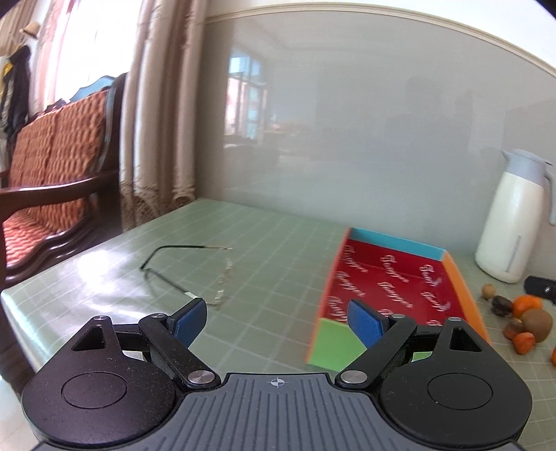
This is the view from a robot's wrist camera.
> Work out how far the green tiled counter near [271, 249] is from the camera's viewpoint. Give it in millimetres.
421 mm
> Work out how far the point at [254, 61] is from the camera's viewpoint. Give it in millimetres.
534 mm
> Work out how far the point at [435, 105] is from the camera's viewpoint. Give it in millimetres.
427 mm
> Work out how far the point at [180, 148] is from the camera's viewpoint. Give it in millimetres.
599 mm
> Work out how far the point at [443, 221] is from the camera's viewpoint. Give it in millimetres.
503 mm
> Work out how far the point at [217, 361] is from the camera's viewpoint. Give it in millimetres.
205 mm
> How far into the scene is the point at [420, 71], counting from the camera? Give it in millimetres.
411 mm
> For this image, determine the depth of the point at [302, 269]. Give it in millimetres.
372 mm
